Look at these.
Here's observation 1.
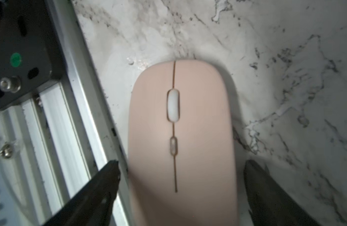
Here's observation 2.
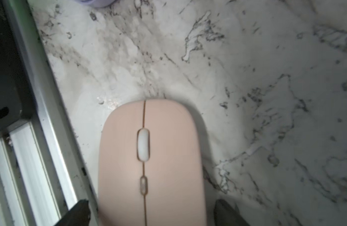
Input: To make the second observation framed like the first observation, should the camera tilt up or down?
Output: Down
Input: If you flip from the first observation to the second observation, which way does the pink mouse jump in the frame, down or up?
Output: Down
